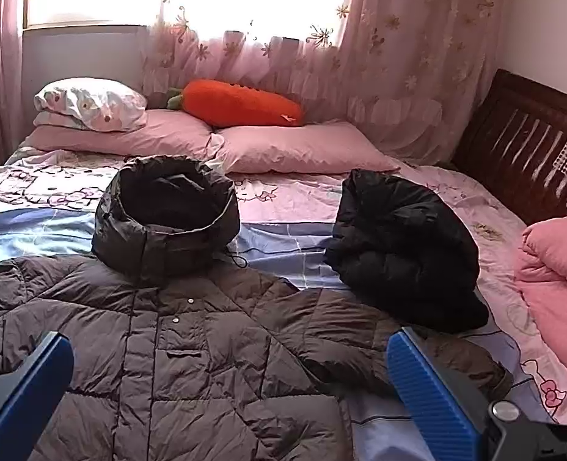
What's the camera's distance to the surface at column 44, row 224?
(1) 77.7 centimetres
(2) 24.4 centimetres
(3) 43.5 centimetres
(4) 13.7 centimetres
1
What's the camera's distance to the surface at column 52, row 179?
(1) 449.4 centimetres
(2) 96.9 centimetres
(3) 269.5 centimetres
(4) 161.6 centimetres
2
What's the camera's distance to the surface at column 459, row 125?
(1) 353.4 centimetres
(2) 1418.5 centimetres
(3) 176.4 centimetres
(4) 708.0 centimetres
3
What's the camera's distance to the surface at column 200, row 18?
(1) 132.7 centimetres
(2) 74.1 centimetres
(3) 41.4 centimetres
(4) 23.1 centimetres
1
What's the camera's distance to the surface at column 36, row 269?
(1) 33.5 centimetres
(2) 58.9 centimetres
2
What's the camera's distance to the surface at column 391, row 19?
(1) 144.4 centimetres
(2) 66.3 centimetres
1
